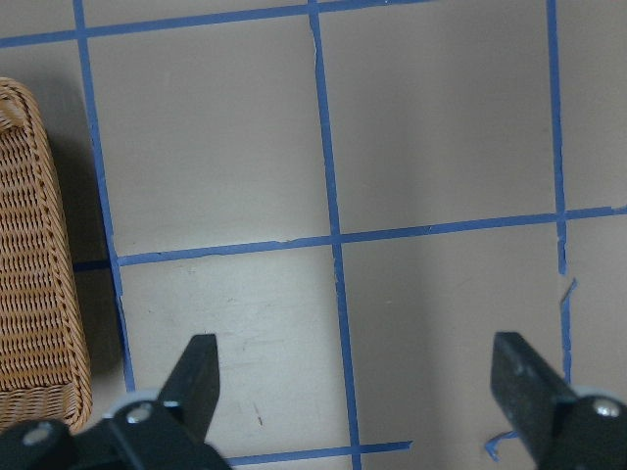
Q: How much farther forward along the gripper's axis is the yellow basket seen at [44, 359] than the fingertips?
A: 0.282 meters.
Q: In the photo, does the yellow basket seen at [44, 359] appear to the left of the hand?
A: Yes
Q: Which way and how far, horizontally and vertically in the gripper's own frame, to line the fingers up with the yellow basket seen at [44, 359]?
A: Left by 0.305 meters and down by 0.155 meters.
